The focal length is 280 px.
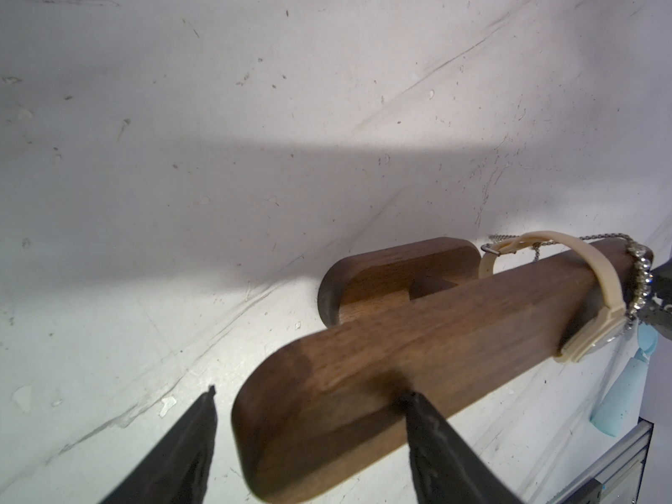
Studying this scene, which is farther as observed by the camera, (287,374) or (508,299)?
(508,299)

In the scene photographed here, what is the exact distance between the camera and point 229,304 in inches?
5.73

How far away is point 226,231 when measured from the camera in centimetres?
13.9

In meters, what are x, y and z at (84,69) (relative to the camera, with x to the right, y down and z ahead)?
(-0.099, -0.067, 0.103)

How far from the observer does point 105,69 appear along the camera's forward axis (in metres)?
0.106

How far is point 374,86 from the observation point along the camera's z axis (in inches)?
6.67

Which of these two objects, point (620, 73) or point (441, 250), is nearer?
point (441, 250)

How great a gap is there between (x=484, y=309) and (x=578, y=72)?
0.294 meters

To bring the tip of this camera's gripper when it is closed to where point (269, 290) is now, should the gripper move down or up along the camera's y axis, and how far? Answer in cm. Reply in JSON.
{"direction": "up", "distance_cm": 2.9}

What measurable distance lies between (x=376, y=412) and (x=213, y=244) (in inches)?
3.97

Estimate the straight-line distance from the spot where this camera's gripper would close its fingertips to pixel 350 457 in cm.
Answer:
1.7

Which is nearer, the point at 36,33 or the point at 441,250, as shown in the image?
the point at 36,33

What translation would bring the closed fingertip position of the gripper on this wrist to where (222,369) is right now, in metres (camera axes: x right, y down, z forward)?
(-0.054, 0.010, 0.053)

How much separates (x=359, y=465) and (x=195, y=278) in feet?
0.337

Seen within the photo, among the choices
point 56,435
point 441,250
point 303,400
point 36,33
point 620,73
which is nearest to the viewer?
point 303,400

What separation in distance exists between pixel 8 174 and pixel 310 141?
12.7 cm

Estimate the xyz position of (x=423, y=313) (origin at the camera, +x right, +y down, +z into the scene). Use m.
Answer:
(0.030, 0.020, 0.102)

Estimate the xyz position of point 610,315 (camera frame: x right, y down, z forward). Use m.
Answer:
(0.131, 0.028, 0.146)

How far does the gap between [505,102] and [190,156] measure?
237mm

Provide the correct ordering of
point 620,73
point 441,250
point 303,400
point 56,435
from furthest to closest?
point 620,73 → point 441,250 → point 56,435 → point 303,400

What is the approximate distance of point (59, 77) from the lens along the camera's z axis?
10.0cm

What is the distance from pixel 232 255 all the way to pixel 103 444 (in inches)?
4.00

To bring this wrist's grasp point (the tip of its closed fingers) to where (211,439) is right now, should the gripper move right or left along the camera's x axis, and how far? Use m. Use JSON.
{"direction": "left", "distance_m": 0.033}

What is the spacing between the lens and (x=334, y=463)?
0.089 meters

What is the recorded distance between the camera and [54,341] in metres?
0.111

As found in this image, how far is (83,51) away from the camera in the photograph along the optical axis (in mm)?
102

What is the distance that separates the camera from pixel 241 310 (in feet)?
0.490
